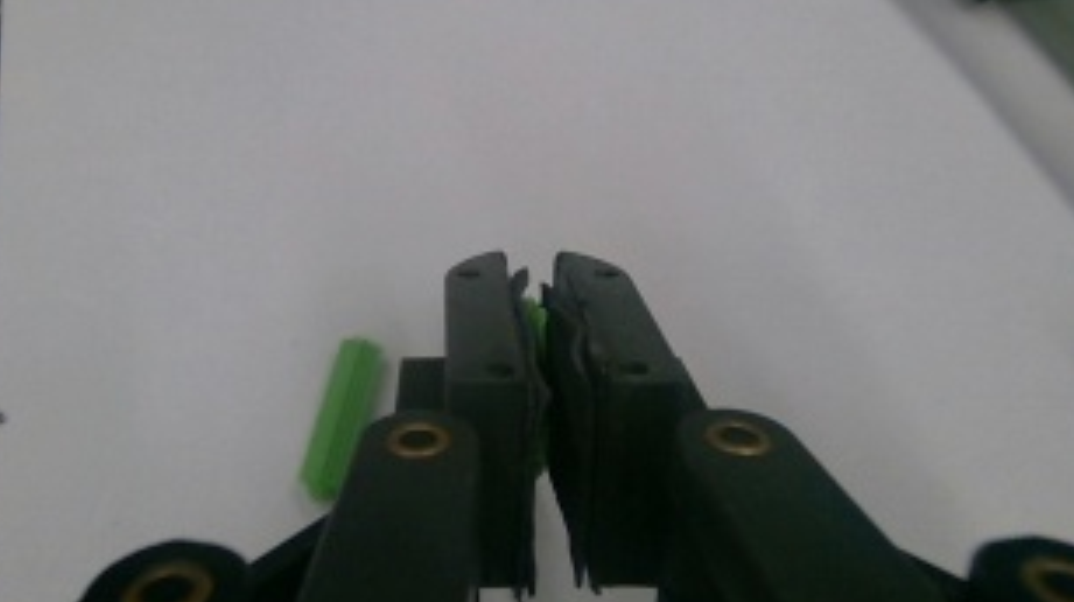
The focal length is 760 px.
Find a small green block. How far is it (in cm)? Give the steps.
Location: (327, 453)
Opposite edges: (318, 499), (367, 342)
Apparent size = √((367 - 318)² + (499 - 342)²) = 164 px
Real size ≈ 2.6 cm
Distance from the camera = focal length × real size / apparent size = 760 × 2.6 / 164 = 12.0 cm
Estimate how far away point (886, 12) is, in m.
0.176
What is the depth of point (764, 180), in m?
0.149
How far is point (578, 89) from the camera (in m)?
0.160
